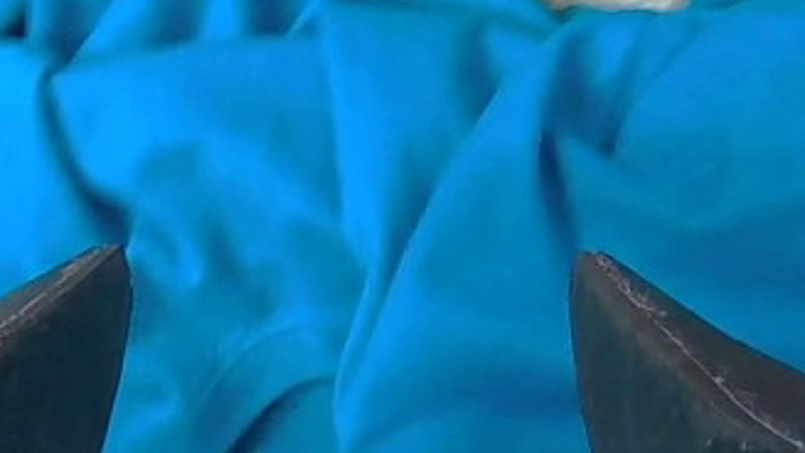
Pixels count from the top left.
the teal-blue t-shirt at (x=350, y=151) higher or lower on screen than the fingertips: Higher.
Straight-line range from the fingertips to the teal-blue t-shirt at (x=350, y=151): 10 centimetres.
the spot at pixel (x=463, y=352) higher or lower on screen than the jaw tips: Lower.
